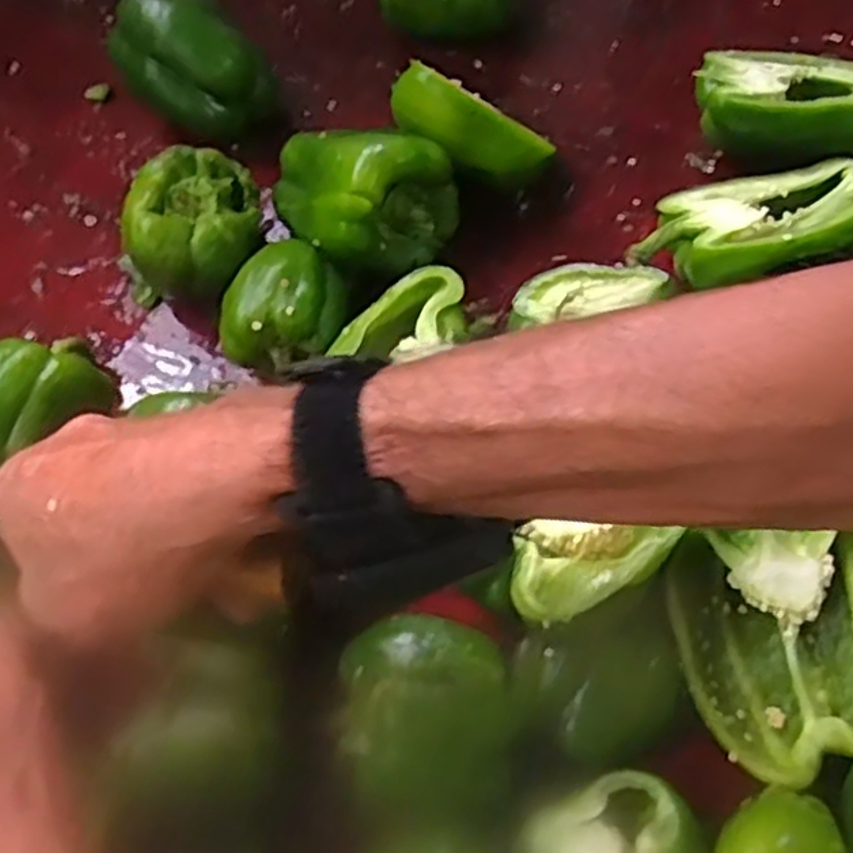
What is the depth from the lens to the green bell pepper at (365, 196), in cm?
47.7
